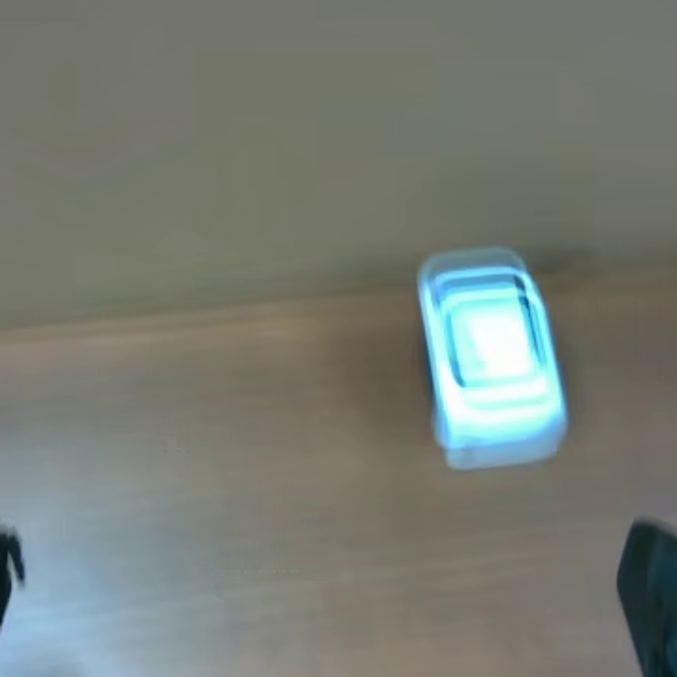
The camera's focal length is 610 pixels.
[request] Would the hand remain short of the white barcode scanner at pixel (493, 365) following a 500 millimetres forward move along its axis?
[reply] no
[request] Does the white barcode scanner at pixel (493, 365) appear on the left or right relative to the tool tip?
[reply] right
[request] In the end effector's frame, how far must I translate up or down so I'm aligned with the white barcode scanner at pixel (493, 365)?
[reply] down: 144 millimetres
